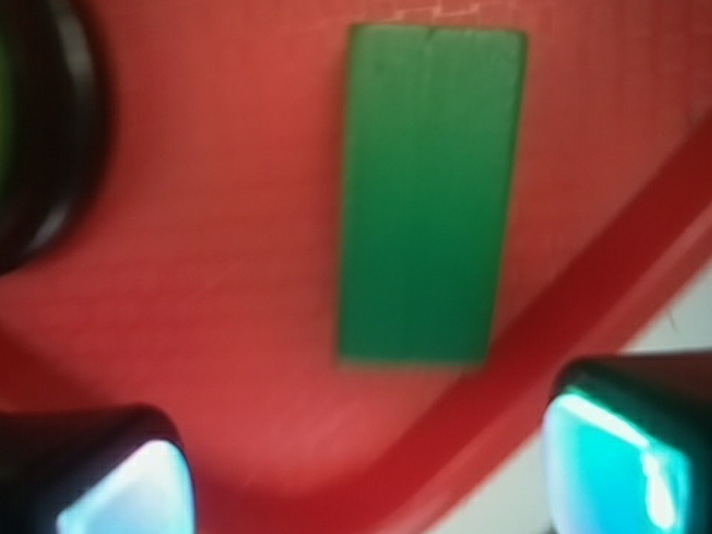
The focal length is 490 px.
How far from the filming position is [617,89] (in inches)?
4.80

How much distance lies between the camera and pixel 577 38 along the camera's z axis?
0.119m

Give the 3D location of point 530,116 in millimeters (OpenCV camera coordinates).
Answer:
(45, -39, 124)

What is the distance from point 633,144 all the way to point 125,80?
13.5cm

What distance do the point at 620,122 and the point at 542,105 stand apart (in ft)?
0.072

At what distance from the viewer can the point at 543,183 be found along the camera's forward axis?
0.128 m

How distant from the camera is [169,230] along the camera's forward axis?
0.133m

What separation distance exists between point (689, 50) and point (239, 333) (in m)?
0.145

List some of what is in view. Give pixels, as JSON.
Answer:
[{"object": "green rectangle", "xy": [431, 215]}]

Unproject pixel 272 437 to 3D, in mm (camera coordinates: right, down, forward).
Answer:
(-25, 51, 147)

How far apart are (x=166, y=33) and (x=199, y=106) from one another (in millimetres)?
20

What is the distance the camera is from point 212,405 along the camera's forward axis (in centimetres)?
14.4

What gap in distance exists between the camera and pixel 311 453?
14.6 centimetres

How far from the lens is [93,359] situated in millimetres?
141

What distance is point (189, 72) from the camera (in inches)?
4.83
